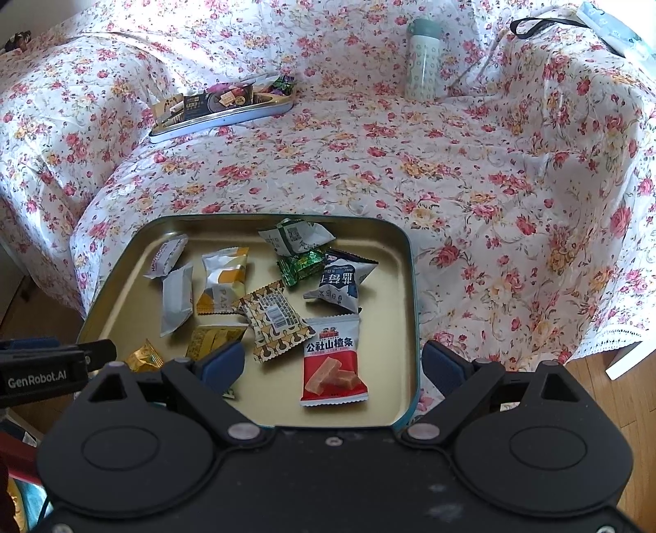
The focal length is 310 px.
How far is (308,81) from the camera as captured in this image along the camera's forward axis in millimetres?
615

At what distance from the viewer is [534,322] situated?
28.9 centimetres

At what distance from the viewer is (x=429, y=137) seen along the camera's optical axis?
0.421 metres

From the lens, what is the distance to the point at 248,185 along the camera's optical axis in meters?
0.362

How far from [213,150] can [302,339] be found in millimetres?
365

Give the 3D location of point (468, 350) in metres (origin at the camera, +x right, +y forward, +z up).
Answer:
(0.128, 0.268, -0.078)

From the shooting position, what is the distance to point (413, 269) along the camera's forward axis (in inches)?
9.74

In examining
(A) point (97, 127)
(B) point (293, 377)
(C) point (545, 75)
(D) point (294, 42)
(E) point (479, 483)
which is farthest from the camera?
(D) point (294, 42)

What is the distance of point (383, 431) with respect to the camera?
0.056 meters

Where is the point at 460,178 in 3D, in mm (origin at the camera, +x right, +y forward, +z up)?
(157, 350, 115)

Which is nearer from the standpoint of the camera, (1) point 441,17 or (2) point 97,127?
(2) point 97,127

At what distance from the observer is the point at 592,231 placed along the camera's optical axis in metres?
0.225

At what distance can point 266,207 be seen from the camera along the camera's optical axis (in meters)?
0.325

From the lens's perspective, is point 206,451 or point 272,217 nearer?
point 206,451

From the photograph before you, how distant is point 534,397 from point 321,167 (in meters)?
0.361

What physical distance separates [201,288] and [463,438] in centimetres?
28.1

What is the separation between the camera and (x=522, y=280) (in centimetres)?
29.4

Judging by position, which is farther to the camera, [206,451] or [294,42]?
[294,42]

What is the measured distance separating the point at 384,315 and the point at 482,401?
0.631 ft

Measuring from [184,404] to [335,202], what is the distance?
28.2 cm

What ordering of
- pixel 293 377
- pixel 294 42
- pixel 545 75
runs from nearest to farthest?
pixel 293 377, pixel 545 75, pixel 294 42

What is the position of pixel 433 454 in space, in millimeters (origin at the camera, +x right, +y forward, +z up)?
(19, 49, -35)

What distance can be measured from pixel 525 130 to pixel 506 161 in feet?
0.257
